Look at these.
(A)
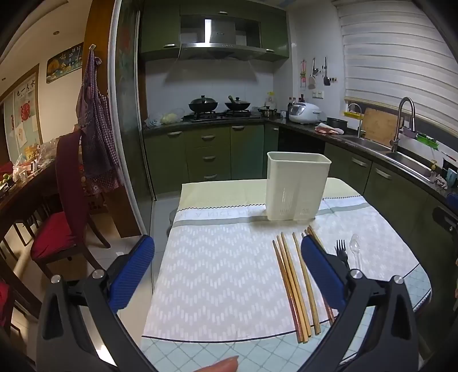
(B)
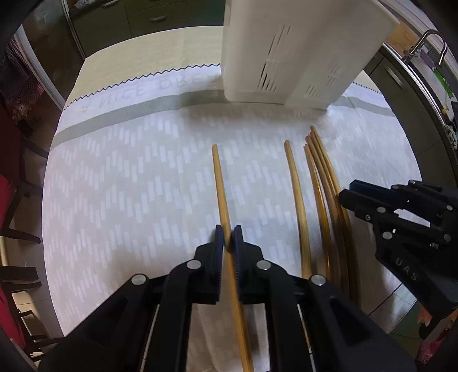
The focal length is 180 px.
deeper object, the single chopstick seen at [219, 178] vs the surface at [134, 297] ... The single chopstick seen at [219, 178]
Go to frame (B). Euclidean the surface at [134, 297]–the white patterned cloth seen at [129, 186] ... 0.101 m
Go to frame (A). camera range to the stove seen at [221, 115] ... 1.895 m
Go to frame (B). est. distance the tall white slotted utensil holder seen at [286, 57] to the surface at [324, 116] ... 0.100 m
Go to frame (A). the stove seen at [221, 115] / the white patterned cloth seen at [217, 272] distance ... 1.875 m
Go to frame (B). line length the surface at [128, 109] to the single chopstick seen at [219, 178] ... 0.126 m
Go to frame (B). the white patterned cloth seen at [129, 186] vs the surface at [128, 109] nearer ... The white patterned cloth seen at [129, 186]
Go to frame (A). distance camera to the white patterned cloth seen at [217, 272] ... 0.296 m
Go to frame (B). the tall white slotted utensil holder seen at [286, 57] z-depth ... 0.107 m
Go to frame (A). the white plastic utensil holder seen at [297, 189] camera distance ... 0.375 m
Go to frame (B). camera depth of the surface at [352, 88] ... 0.216 m
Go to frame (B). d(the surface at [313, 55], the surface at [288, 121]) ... 0.076 m
